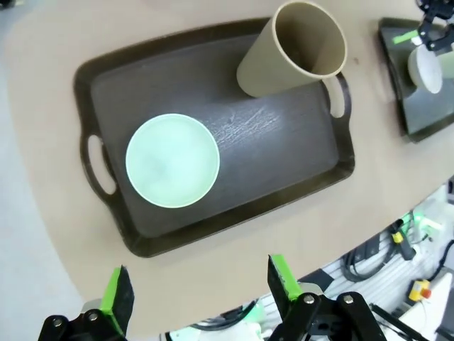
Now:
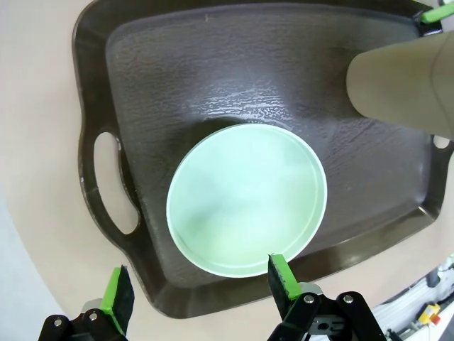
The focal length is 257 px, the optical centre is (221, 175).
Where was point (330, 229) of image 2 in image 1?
[248, 185]
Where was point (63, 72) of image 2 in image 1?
[67, 104]
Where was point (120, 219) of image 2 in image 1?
[104, 187]
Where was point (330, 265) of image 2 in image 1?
[252, 211]
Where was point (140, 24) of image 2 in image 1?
[108, 73]
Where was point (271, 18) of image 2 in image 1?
[180, 57]
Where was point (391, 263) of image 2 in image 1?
[324, 219]
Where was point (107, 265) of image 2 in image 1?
[98, 225]
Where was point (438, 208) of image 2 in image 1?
[352, 165]
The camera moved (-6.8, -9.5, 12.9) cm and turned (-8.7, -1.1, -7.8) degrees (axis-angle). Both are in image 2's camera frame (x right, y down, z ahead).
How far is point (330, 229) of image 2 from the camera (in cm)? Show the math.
Same point in image 1: (248, 185)
Lens distortion: too large to triangulate
Estimated depth ≈ 25.6 cm
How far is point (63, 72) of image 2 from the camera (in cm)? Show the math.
Same point in image 1: (67, 104)
Lens distortion: too large to triangulate
Estimated depth ≈ 17.4 cm
